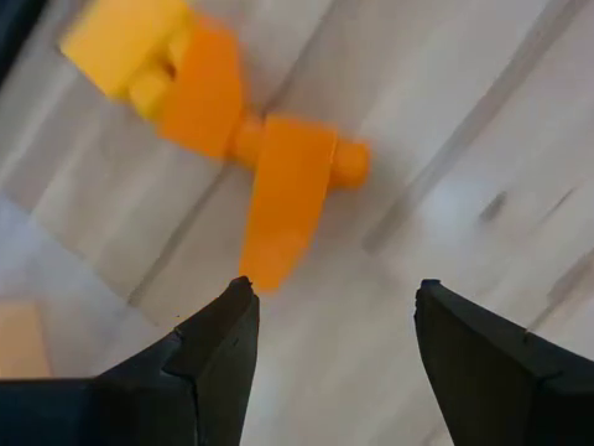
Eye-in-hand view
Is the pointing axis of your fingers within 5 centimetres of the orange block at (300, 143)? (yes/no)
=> yes
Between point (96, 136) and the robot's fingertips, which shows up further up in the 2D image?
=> point (96, 136)
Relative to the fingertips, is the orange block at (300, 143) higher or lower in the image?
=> higher
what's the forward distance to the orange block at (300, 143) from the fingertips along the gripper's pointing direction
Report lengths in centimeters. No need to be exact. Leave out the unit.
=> 11
